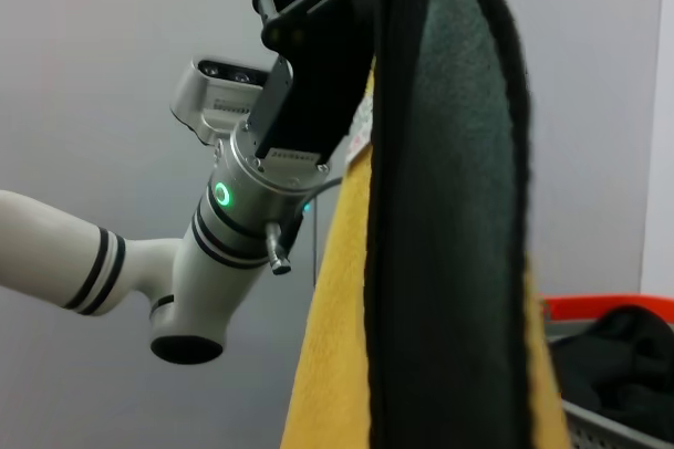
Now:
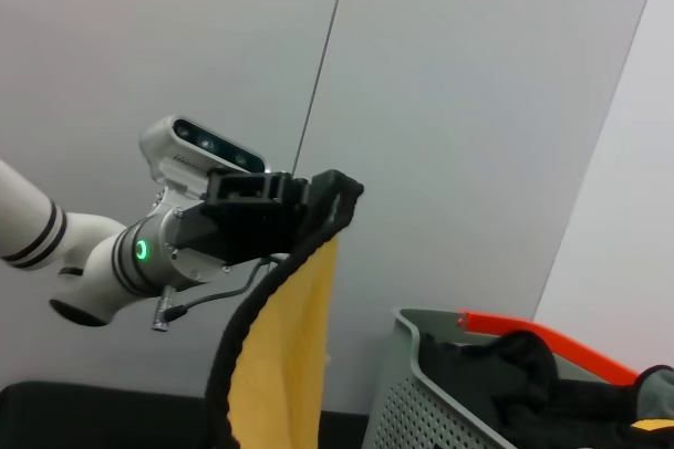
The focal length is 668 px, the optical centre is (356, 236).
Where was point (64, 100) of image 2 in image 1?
[58, 171]
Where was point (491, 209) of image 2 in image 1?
[551, 181]
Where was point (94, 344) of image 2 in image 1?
[147, 426]
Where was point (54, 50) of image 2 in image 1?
[37, 123]
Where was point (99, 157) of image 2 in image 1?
[106, 223]
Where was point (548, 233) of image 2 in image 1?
[628, 194]
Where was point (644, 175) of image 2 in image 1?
out of view
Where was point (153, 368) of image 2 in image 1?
[216, 441]
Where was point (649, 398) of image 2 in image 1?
out of view
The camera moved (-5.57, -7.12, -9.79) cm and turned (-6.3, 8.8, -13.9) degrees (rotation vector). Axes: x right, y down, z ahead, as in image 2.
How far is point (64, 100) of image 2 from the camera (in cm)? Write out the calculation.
In image 1: (58, 171)
Lens distortion: small
Corrected for the turn = (58, 171) rotated by (6.3, -8.8, 13.9) degrees = (-46, -4)
Disparity in x = -46 - 64 = -110 px
Pixels from centre = -46 - 356 = -402 px
Depth = (focal length * move right - pixels from centre * move ahead) / disparity = (668 * (-5.57) - (-402) * (-9.79)) / (-110) = (-3720.76 - 3935.58) / (-110) = -7656.34 / (-110) = 69.6 cm
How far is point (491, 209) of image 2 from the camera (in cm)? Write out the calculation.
In image 1: (551, 181)
Lens distortion: small
Corrected for the turn = (551, 181) rotated by (6.3, -8.8, 13.9) degrees = (462, 145)
Disparity in y = 145 - 209 = -64 px
Pixels from centre = 145 - 236 = -91 px
Depth = (focal length * move down - pixels from centre * move ahead) / disparity = (668 * (-7.12) - (-91) * (-9.79)) / (-64) = (-4756.16 - 890.89) / (-64) = -5647.05 / (-64) = 88.2 cm
